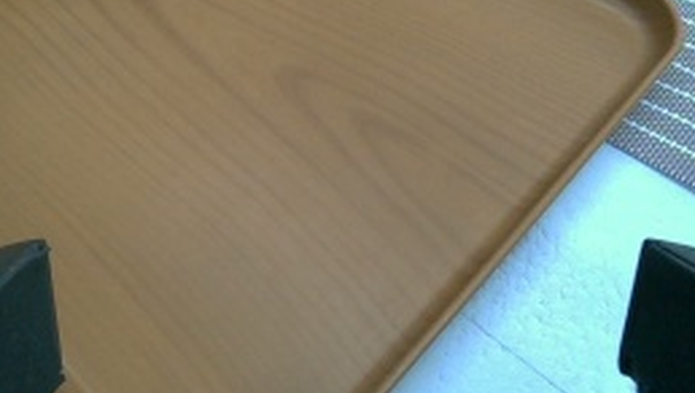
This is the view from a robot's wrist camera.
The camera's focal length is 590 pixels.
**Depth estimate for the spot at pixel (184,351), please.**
17.5 cm.

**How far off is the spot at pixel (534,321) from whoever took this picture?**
18.7 cm.

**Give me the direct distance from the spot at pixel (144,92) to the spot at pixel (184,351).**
11.2 cm.

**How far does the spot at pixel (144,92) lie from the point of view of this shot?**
23.2 cm.

